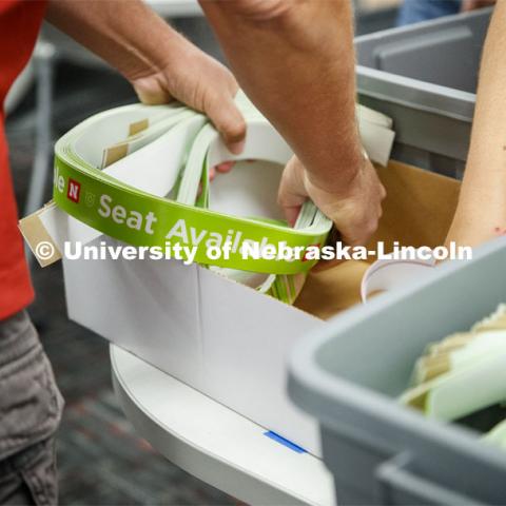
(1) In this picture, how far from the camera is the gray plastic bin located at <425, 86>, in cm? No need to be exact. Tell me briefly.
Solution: The depth of the gray plastic bin located at <425, 86> is 217 centimeters.
